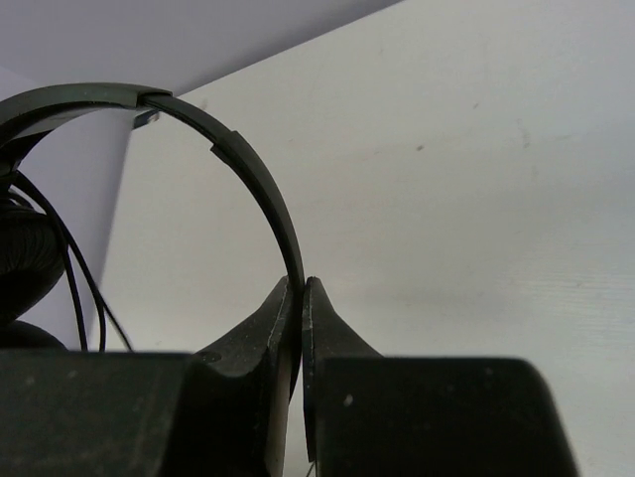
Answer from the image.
Prompt: Checking: how far is the headband at pixel (x=253, y=174) from my camera right now in centimeters? Answer in a sentence.
Response: The image puts the headband at pixel (x=253, y=174) at a depth of 11.7 cm.

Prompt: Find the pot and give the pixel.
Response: I can't see the pot here.

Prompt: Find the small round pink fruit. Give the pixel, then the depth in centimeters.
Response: I can't find the small round pink fruit in this picture.

